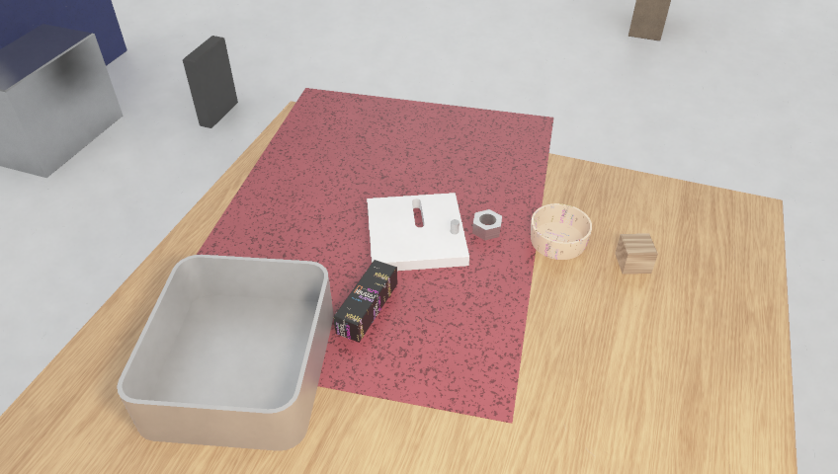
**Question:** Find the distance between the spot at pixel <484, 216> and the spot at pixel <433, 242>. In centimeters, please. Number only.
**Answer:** 7.7

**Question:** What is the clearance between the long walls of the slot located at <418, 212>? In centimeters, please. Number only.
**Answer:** 1.1

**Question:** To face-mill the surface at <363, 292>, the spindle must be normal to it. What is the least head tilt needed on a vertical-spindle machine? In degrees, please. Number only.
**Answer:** 0

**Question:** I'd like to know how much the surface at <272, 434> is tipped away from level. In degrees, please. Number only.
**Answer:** 90

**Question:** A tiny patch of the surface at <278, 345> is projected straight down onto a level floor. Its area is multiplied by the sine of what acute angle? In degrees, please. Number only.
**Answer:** 90

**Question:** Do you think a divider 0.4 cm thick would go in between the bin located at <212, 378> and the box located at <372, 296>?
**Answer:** Yes.

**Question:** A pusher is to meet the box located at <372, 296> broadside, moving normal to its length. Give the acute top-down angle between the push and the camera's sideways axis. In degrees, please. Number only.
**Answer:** 24

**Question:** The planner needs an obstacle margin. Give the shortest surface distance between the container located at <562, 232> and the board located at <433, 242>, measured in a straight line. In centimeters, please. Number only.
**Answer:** 7.7

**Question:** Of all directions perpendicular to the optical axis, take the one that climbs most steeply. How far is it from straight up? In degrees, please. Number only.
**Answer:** 43

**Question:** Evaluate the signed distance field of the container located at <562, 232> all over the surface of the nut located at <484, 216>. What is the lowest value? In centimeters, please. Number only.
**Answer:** 3.4

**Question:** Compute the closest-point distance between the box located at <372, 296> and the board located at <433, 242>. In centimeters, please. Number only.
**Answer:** 0.7

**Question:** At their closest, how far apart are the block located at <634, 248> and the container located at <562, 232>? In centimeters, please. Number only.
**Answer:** 3.1

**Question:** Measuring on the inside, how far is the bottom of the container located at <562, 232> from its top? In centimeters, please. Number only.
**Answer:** 2.6

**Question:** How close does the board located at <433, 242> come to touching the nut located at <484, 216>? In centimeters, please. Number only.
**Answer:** 1.2

